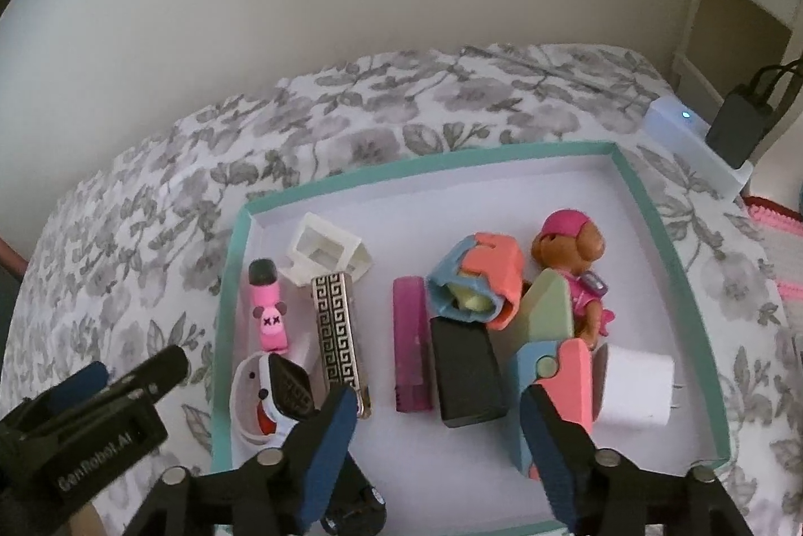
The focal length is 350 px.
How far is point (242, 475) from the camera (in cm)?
6.5
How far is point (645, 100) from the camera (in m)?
0.278
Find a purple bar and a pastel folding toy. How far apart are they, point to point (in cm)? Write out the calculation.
Purple bar: at (410, 347), depth ≈ 19.0 cm
Pastel folding toy: at (485, 283), depth ≈ 15.4 cm
Gap across the image ≈ 4.9 cm
Depth gap = 19.0 - 15.4 = 3.6 cm
Total distance = √(gap across the image² + depth gap²) = √(4.9² + 3.6²) = 6.1 cm
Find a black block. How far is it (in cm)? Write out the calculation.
Position in the image: (468, 379)
Edge pixels: (435, 374), (497, 364)
Size in the image = √((497 - 435)² + (374 - 364)²) = 63 px
Real size ≈ 2.8 cm
Distance from the camera = focal length · real size / size in the image = 350 · 2.8 / 63 = 15.6 cm
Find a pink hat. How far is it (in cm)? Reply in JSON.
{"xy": [564, 223], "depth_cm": 18.2}
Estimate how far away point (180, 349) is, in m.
0.138
